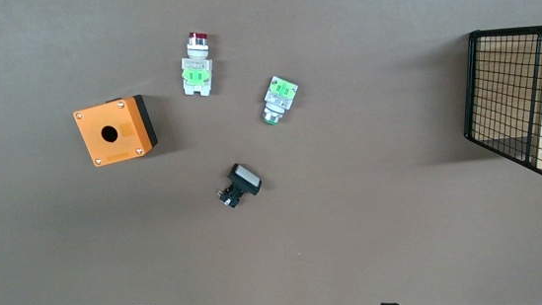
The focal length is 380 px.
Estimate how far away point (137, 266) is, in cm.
63.3
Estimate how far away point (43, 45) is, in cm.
52.4
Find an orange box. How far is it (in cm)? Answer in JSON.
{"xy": [116, 127], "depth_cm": 50.0}
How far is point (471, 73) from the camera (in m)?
0.554
